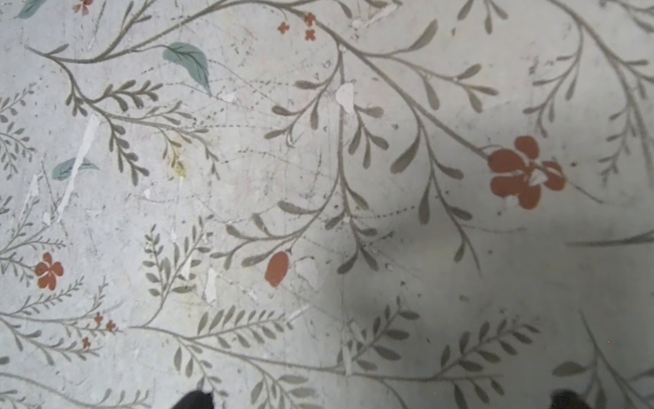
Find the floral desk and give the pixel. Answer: (388, 131)
